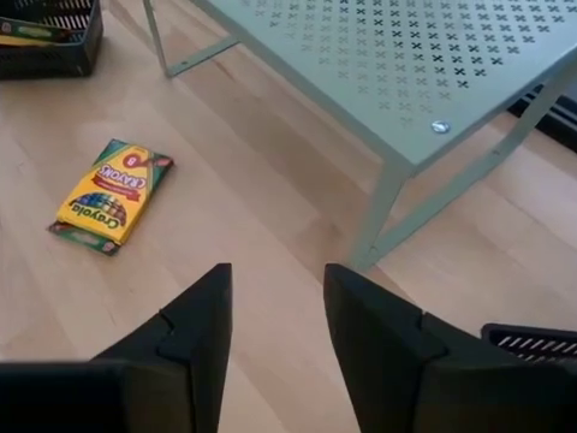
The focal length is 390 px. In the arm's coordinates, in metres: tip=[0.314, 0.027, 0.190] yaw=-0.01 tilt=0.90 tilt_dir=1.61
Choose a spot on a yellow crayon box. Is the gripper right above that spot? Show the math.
Yellow crayon box: at (112, 196)
Spot straight below the gripper: (278, 384)
Error right in the picture ≈ -0.147 m
Error up in the picture ≈ 0.158 m
Picture right, in the arm's axes = (cos(yaw), sin(yaw)) = (cos(-0.01), sin(-0.01)) = (1.000, -0.010)
Picture up, in the arm's axes = (-sin(yaw), cos(yaw)) = (0.010, 1.000)
Move = error right × picture right + error up × picture up = -0.147 × (1.000, -0.010) + 0.158 × (0.010, 1.000) = (-0.145, 0.159) m
Goal = tip + move = (0.314, 0.027) + (-0.145, 0.159) = (0.169, 0.186) m
Distance to move = √((-0.145)² + 0.159²) = 0.215 m
Lined up (within 0.02 m)? 0.215 ≥ 0.02, so no
